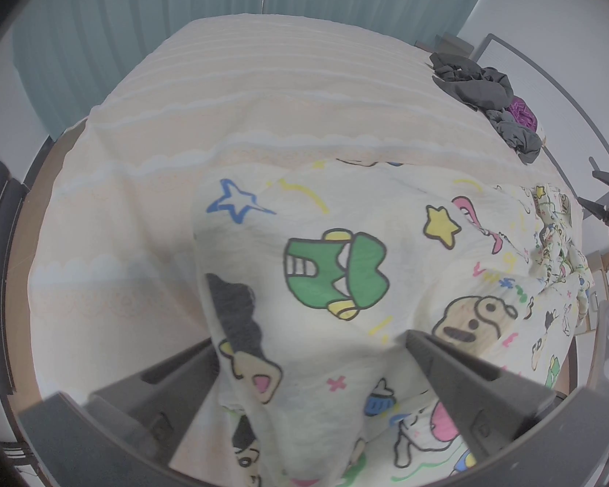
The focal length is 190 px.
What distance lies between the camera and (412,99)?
0.207 meters

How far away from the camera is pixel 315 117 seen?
0.144 metres

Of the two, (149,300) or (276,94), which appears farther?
(276,94)

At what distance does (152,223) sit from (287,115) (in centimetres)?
12.9

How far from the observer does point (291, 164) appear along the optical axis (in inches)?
4.66

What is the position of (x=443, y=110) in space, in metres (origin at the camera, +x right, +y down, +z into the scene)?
(0.224, -0.221, 0.220)

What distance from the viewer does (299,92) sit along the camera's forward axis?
0.527ft

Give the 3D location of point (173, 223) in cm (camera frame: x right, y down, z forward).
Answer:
(-7.2, -1.1, 9.3)

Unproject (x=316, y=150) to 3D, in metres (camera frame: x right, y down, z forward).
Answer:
(0.008, -0.067, 0.127)

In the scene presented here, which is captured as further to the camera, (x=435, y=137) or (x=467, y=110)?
(x=467, y=110)

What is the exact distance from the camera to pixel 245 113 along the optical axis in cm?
13.7

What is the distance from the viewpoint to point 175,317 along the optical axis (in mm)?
74

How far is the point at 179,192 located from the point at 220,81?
6.23 inches

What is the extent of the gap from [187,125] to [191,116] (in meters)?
0.014

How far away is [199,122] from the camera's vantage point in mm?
128

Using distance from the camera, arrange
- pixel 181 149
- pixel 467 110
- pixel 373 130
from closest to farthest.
pixel 181 149 → pixel 373 130 → pixel 467 110

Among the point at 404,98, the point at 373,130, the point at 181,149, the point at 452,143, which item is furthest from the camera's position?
the point at 404,98

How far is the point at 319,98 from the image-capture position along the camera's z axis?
0.159m

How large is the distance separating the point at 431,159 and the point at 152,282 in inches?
8.98

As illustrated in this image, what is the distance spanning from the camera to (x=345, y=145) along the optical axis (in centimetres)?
13.4

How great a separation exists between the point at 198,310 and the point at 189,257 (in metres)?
0.026

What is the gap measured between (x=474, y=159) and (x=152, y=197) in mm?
324

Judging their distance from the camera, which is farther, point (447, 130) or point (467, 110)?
point (467, 110)
